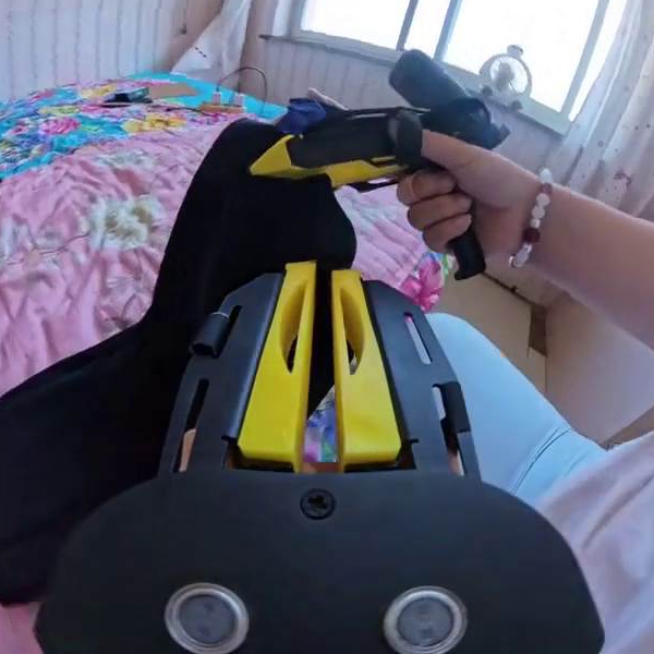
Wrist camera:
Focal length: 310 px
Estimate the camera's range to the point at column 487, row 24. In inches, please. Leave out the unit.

35.6

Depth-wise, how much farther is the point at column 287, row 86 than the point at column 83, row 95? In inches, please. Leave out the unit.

27.9

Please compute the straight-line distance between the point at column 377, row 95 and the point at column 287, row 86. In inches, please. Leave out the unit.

25.7

